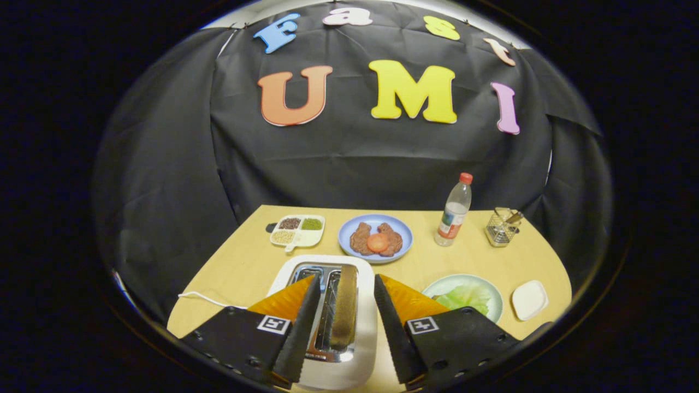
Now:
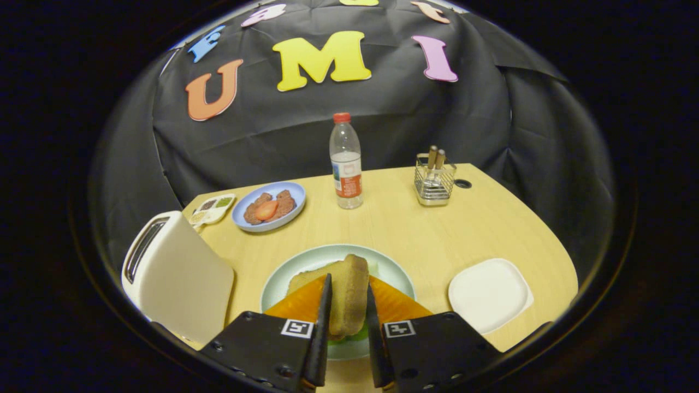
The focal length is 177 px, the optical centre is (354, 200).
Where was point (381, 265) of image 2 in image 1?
[484, 289]
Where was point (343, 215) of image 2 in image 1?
[442, 251]
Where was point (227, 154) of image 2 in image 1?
[304, 169]
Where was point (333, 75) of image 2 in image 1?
[425, 113]
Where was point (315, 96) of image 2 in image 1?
[407, 131]
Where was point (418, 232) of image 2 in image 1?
[492, 265]
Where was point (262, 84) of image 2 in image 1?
[354, 104]
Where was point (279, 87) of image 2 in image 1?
[373, 113]
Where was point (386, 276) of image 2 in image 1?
[489, 297]
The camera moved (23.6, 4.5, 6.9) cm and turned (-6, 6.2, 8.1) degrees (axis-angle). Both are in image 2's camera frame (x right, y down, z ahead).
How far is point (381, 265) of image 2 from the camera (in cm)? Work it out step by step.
In image 1: (484, 289)
Lens distortion: too large to triangulate
Estimated depth: about 23.1 cm
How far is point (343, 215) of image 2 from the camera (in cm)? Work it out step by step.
In image 1: (442, 251)
Lens distortion: too large to triangulate
Estimated depth: about 38.7 cm
